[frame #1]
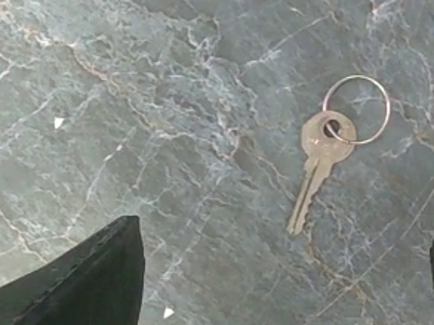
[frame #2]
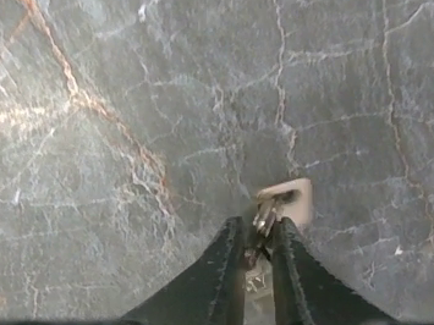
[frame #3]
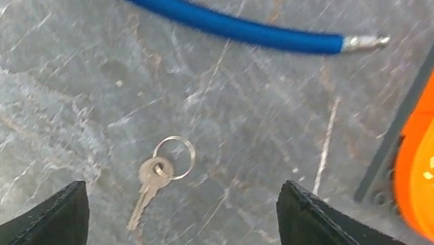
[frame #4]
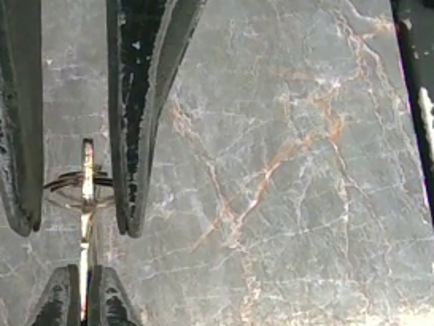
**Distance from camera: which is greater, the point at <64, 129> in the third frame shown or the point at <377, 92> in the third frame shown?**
The point at <377, 92> in the third frame shown.

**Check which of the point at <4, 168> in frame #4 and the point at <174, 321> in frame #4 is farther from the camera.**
The point at <174, 321> in frame #4.

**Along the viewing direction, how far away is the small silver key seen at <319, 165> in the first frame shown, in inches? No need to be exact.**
8 inches.

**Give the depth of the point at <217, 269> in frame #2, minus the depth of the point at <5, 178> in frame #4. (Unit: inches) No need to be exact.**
-1 inch.

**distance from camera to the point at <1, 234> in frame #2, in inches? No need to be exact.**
6 inches.

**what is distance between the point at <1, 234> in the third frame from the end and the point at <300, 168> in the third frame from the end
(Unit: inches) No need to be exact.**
3 inches.

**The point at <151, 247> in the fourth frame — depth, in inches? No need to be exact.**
13 inches.

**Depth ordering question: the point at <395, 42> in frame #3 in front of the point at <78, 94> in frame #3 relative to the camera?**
No.

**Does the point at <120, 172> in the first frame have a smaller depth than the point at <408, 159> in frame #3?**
Yes.

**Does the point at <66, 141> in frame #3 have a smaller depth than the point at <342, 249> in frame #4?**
Yes.

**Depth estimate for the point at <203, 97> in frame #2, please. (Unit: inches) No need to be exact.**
6 inches.

